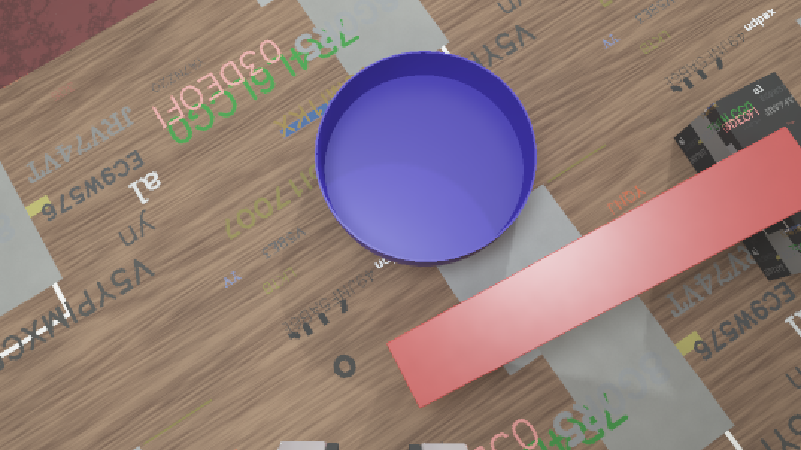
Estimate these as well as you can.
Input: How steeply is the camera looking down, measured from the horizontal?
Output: 78°
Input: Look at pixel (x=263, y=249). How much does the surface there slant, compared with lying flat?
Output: 0°
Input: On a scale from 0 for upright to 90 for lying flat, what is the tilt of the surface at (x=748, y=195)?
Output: 75°
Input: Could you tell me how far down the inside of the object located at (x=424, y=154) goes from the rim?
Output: 1.2 inches
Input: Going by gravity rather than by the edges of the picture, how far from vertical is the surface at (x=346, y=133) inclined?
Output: 90°
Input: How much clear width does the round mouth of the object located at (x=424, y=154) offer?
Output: 5.3 inches
